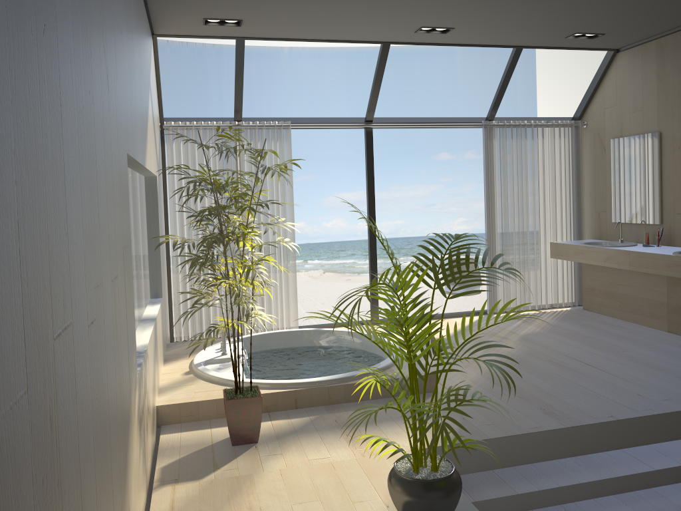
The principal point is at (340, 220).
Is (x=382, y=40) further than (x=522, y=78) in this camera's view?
No

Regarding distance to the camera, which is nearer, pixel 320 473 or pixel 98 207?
pixel 98 207

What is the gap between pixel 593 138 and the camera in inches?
254

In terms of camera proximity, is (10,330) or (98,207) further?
(98,207)

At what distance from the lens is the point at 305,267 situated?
1642 cm

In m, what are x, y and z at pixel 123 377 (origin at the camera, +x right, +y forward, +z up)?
(-0.77, 2.08, -0.56)

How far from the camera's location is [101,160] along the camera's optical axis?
5.87 feet

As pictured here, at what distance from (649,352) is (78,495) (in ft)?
15.3

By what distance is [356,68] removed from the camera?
16426mm

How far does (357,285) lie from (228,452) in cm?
1356

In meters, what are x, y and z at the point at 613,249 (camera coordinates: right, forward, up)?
(2.53, 5.46, -0.28)

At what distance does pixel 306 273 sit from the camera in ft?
53.9

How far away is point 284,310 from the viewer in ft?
19.1

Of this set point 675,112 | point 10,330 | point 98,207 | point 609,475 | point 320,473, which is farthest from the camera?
point 675,112

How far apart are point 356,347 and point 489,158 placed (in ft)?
8.58

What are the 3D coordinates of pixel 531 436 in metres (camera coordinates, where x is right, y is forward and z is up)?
(1.05, 3.25, -1.19)

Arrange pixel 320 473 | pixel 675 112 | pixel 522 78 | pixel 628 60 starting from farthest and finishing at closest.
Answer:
pixel 522 78 > pixel 628 60 > pixel 675 112 > pixel 320 473

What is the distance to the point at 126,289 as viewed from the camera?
227 centimetres

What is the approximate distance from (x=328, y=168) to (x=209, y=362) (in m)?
12.3

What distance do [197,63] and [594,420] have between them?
14.1 metres

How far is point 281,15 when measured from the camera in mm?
4541

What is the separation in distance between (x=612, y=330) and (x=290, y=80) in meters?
12.3

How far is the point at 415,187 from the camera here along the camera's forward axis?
16.6 meters
